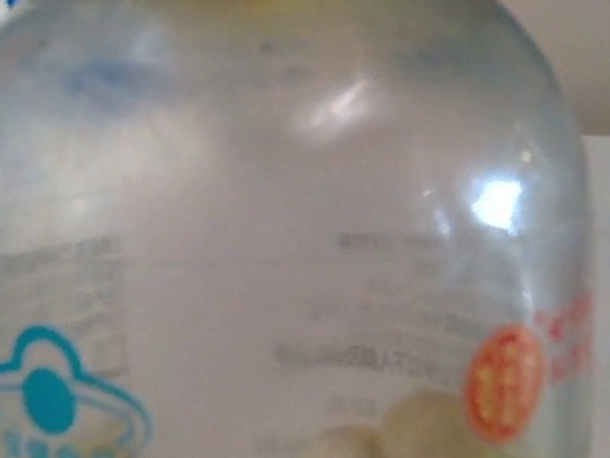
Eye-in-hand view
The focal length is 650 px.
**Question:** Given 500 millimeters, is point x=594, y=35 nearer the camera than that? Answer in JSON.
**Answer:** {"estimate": false}

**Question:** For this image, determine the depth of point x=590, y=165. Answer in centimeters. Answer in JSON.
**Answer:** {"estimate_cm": 56.8}

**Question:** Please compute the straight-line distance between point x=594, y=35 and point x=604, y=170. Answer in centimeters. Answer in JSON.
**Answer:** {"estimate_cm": 14.9}

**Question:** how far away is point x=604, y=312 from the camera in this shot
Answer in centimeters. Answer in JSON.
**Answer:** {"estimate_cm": 41.3}

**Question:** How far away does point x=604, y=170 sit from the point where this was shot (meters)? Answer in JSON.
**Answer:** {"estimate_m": 0.560}

